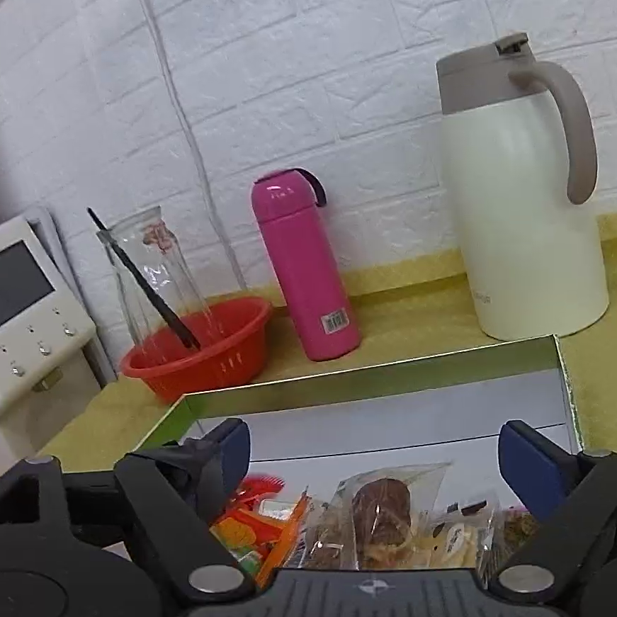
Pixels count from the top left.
For an arm entering from the left edge of the camera's view, which of the white thermos jug near (516, 131) or the pink bottle near (288, 198) is first in line? Answer: the pink bottle
If every pixel's x is replaced by image width minus x, does the white thermos jug near (516, 131) then sit to the right or left of the pink bottle near (288, 198)? Answer: left
